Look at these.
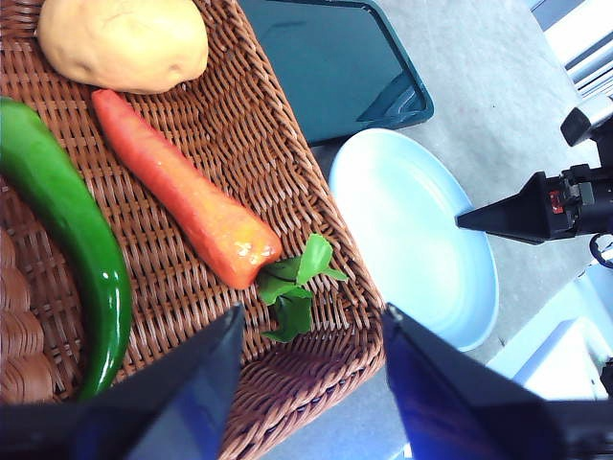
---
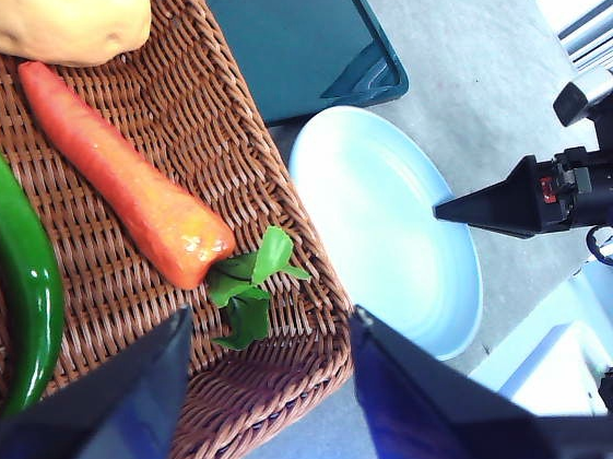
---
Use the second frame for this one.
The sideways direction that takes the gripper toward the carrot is left.
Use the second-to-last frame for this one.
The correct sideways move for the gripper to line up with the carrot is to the left.
